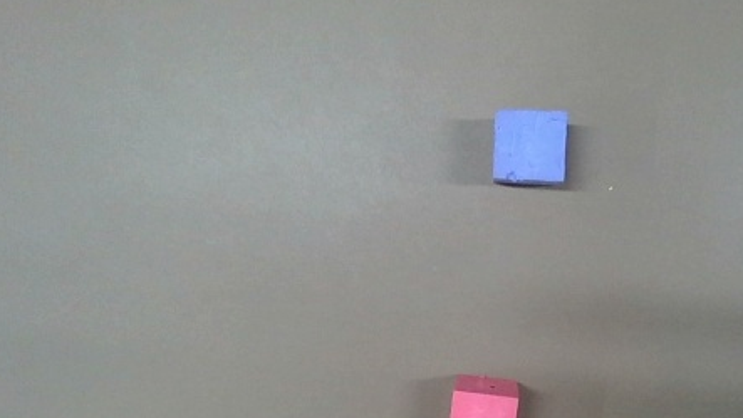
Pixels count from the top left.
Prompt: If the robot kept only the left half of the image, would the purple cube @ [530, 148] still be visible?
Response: no

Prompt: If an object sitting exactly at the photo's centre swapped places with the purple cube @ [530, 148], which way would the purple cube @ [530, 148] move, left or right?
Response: left

